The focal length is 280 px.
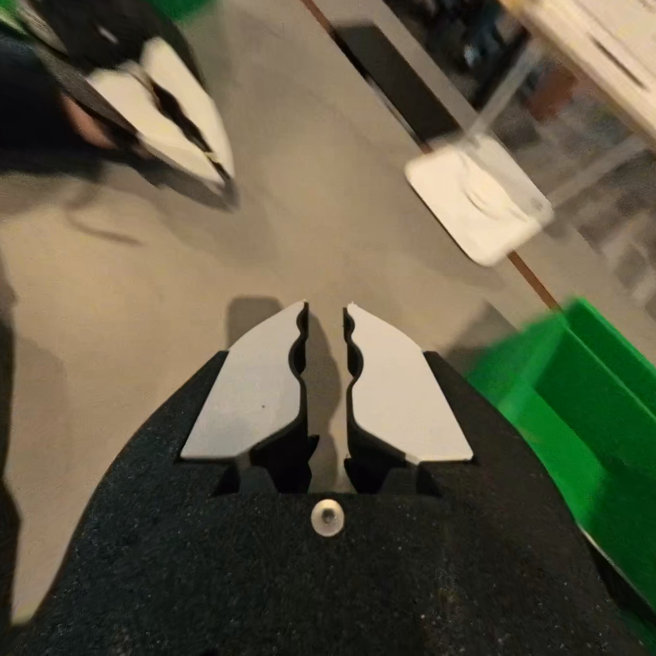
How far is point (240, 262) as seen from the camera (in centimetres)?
27.6

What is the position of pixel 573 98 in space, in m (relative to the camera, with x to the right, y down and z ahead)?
(1.942, -1.818, 2.177)

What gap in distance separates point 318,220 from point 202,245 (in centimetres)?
13.0

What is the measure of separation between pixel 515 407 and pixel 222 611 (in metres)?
0.20

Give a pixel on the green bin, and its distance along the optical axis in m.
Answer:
(582, 401), 0.288 m

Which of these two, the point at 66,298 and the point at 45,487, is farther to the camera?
the point at 66,298

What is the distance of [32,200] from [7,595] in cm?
29.1

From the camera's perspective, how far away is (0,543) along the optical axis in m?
0.17

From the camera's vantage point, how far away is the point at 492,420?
71 millimetres

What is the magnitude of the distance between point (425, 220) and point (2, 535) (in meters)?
0.47

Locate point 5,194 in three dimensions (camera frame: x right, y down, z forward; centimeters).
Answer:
(-27.8, -11.5, 23.7)

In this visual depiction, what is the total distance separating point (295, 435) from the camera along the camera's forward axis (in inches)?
2.72

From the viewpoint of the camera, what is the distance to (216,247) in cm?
27.4

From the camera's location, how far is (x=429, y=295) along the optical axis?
0.33m

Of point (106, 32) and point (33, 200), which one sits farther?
point (33, 200)

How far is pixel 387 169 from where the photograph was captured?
37.6 cm

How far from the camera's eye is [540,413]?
0.31 meters

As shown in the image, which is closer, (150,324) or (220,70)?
(150,324)
